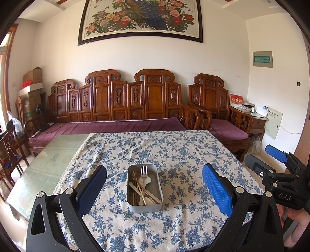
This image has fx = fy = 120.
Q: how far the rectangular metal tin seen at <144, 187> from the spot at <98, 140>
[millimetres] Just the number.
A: 536
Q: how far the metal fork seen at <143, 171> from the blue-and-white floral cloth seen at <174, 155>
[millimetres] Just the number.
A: 240
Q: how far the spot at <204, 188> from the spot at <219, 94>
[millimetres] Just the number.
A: 1571
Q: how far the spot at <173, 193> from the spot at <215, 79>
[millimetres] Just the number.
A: 1690
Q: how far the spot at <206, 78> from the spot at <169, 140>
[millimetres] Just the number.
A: 1237
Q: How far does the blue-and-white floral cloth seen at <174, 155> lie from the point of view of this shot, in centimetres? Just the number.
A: 66.3
